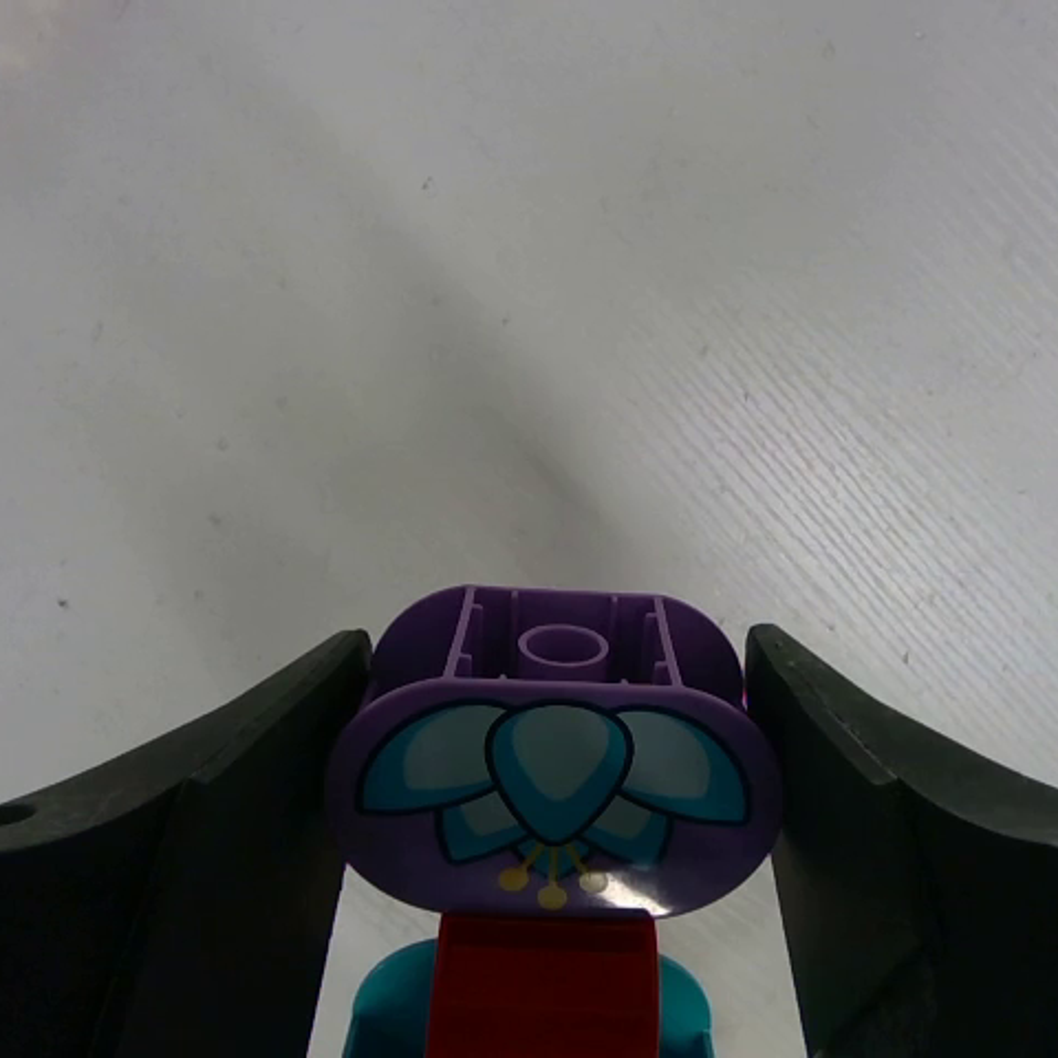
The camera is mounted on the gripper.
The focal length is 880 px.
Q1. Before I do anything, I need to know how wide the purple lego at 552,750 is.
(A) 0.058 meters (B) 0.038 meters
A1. A

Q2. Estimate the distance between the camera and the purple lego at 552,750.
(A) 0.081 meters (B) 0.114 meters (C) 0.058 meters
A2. B

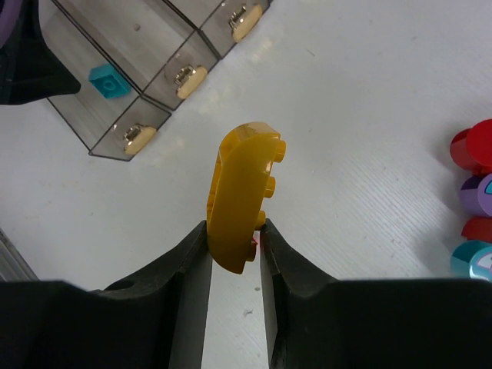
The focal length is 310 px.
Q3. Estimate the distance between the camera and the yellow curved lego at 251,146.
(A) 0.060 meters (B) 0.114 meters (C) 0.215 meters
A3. B

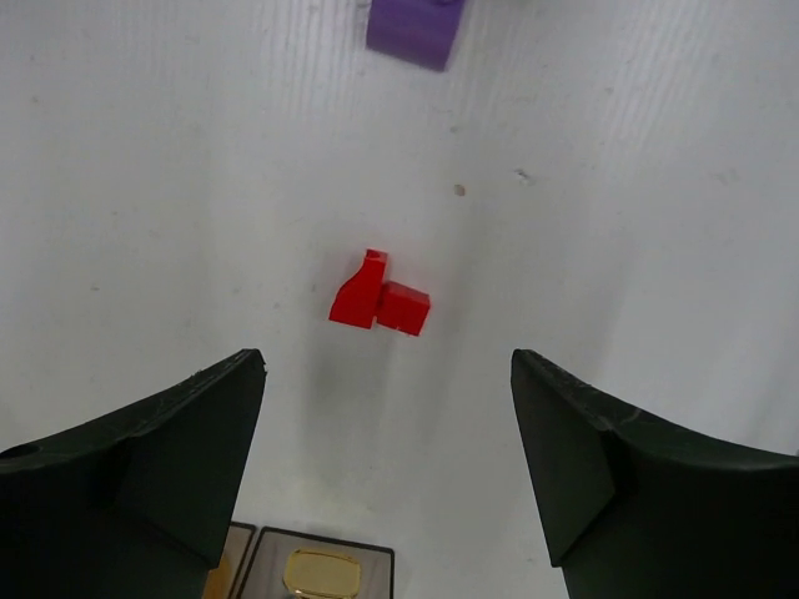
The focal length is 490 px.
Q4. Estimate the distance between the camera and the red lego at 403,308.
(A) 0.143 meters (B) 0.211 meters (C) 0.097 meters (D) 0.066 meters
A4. B

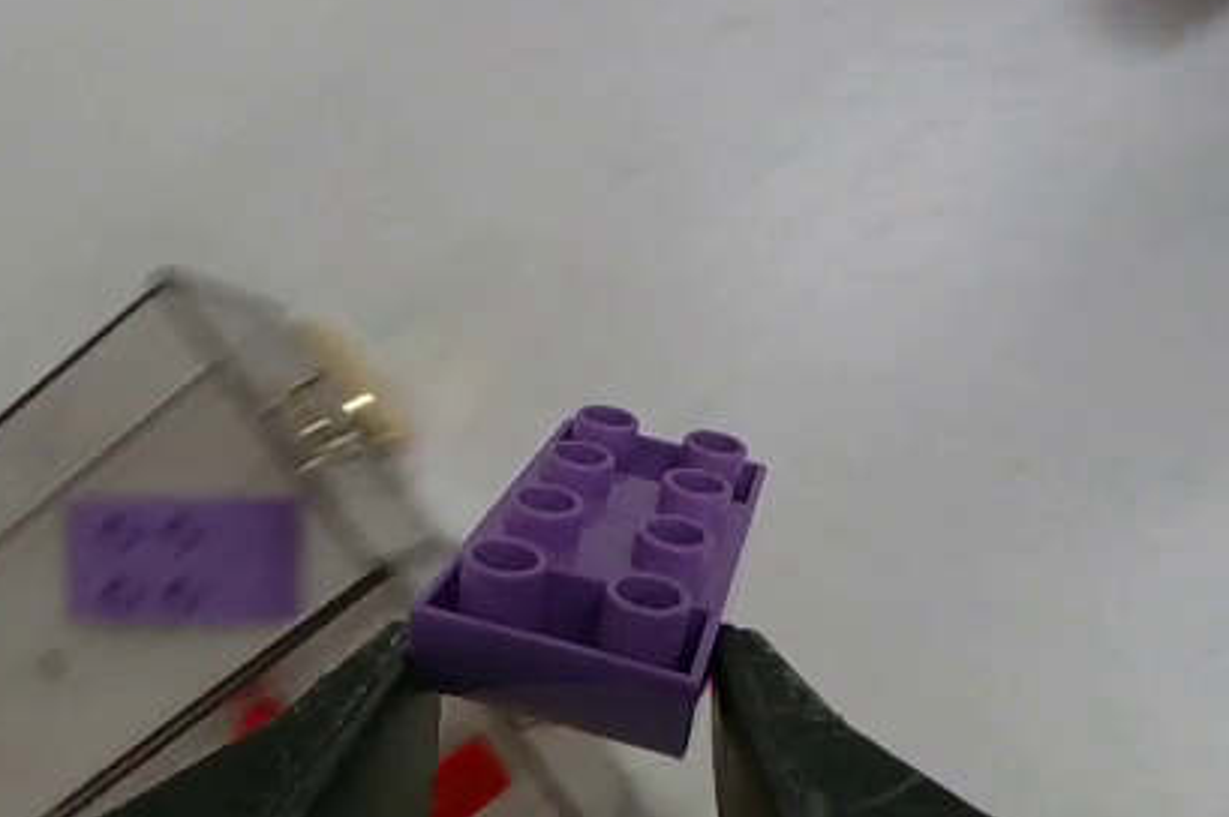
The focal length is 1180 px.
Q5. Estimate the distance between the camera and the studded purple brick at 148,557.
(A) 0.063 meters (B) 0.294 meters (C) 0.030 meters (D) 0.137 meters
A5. B

